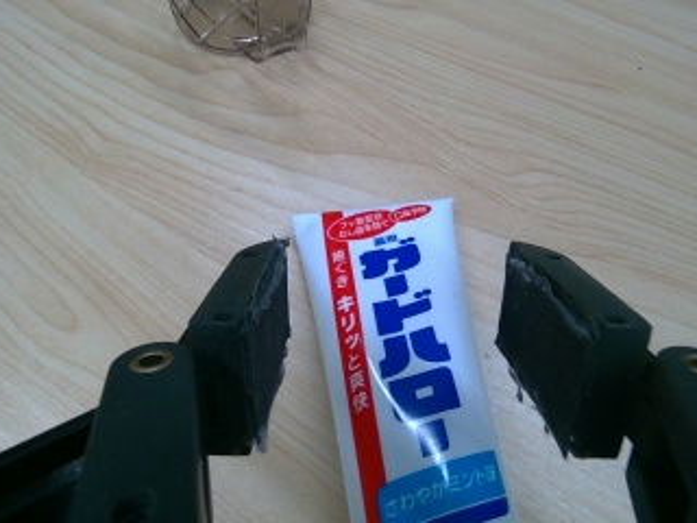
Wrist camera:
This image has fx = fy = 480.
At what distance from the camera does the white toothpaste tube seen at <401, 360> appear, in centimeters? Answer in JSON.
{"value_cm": 12.8}
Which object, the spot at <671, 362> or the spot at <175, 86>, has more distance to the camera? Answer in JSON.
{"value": "spot at <175, 86>"}
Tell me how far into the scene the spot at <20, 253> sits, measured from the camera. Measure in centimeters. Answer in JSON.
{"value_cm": 17.9}
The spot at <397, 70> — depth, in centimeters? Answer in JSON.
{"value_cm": 23.1}
